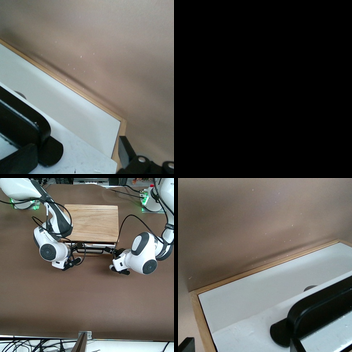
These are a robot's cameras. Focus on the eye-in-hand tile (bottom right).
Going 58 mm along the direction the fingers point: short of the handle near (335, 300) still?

no

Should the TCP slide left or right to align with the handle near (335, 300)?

right

